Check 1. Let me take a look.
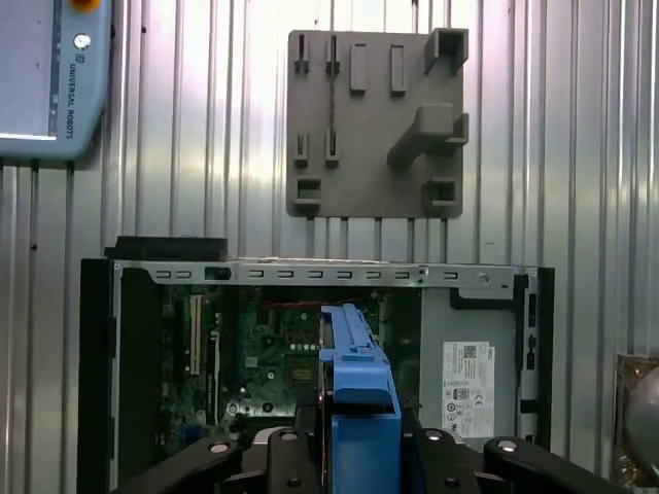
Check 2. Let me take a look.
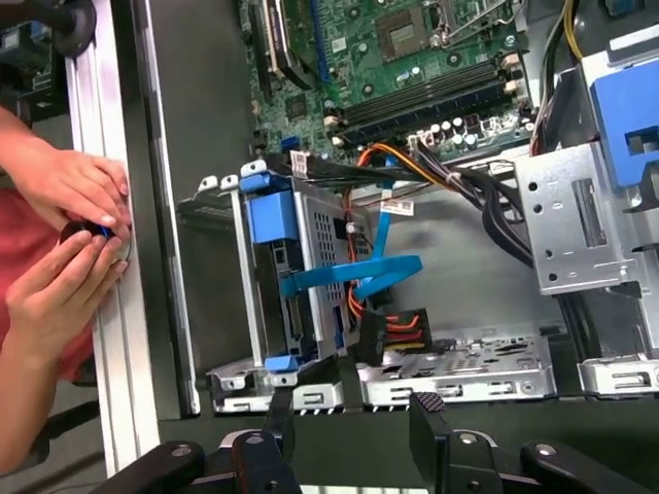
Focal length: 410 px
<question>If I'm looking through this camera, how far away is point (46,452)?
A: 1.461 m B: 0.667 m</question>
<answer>B</answer>
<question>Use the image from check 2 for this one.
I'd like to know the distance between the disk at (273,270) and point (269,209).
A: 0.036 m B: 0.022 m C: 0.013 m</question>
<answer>A</answer>
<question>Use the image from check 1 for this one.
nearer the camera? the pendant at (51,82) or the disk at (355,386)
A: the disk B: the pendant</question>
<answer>A</answer>
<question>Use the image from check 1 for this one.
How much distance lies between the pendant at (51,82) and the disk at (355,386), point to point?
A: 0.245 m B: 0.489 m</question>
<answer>B</answer>
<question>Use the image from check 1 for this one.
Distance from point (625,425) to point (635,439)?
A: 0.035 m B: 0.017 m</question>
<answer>B</answer>
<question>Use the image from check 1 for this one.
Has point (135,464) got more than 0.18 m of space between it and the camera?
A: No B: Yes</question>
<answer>B</answer>
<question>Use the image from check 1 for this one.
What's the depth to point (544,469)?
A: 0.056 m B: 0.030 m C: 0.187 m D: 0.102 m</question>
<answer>D</answer>
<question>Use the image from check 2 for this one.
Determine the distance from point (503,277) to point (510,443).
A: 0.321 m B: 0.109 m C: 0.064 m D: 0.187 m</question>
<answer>D</answer>
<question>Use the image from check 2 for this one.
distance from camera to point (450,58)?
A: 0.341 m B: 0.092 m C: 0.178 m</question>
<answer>A</answer>
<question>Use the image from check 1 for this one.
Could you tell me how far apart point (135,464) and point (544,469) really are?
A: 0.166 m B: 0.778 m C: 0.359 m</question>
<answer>C</answer>
